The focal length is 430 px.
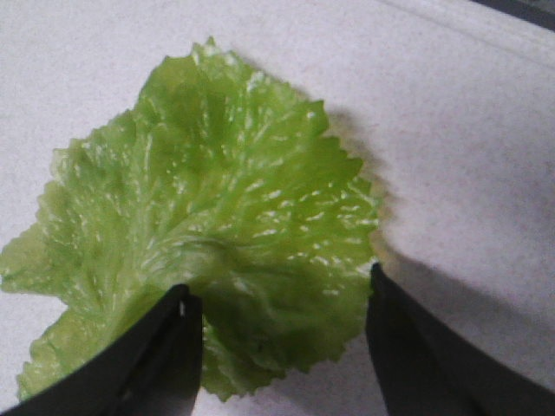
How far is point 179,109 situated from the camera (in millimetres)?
146

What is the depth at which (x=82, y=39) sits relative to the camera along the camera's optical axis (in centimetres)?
16.7

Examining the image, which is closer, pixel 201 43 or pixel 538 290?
pixel 538 290

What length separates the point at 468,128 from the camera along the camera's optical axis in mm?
126

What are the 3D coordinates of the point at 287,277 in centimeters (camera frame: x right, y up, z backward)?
(0.4, -2.4, -13.1)

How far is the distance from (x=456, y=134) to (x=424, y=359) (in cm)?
7.3

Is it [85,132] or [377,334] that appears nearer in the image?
[377,334]

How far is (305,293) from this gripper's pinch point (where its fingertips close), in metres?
0.014

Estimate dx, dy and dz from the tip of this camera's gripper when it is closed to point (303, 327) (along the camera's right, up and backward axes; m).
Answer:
(0.005, -0.006, -0.009)

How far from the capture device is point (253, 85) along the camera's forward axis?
14.1cm

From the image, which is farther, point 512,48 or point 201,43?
point 201,43

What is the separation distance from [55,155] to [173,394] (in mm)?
108

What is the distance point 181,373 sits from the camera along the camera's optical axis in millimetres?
97

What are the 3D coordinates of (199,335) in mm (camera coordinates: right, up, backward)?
(-20, -36, -111)

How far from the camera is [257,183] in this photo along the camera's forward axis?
0.135m

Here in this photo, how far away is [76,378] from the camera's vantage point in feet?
0.239

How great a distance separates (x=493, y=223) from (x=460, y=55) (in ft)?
0.166

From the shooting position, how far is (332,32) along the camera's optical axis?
140 mm

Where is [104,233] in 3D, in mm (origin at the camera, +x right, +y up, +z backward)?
(-60, -12, -150)

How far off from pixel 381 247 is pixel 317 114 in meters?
0.045

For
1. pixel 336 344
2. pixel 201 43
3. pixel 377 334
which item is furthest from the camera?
pixel 201 43

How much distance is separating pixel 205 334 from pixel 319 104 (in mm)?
79

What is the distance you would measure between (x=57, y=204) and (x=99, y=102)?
0.040m

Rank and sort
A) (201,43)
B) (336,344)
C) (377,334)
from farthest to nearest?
(201,43) > (336,344) > (377,334)

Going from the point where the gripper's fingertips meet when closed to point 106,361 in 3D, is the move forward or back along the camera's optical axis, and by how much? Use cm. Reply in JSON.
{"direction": "back", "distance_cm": 3.9}

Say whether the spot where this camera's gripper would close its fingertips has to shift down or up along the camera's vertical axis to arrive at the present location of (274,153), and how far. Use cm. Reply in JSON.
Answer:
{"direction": "up", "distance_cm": 4.6}

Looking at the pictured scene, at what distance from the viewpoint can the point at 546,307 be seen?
4.54 inches
